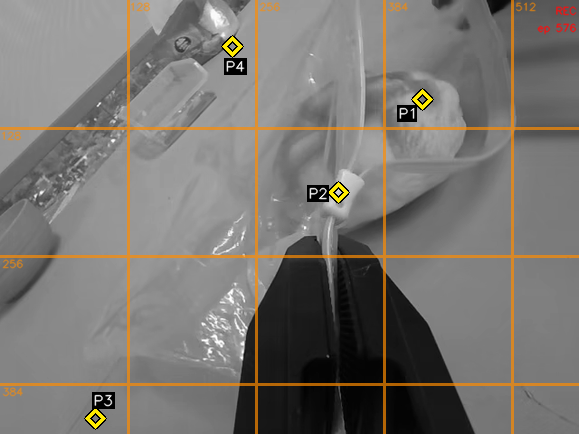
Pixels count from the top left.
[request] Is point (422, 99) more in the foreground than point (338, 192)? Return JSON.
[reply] {"answer": false}
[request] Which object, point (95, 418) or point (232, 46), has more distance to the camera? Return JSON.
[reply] {"answer": "point (232, 46)"}
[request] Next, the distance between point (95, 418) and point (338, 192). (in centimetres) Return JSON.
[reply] {"answer_cm": 16.8}
